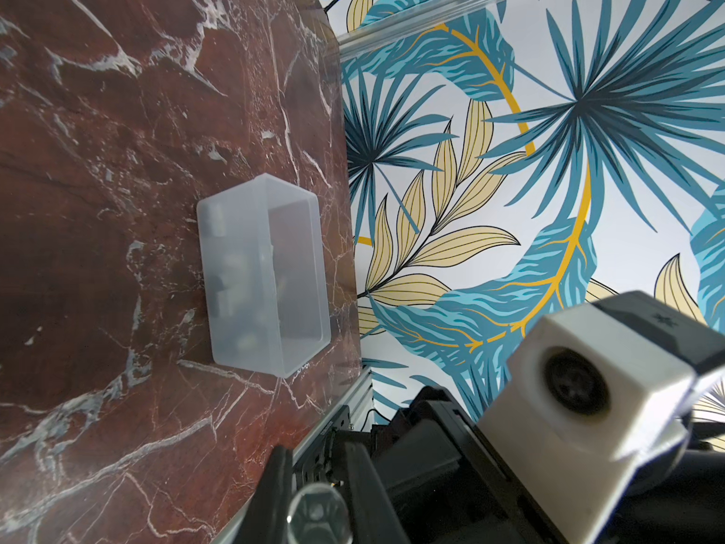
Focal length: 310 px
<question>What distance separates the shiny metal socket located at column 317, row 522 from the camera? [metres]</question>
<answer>0.066</answer>
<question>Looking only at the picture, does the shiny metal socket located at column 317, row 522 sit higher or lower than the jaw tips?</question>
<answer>lower</answer>
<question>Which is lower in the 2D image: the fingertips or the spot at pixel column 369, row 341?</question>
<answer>the fingertips</answer>
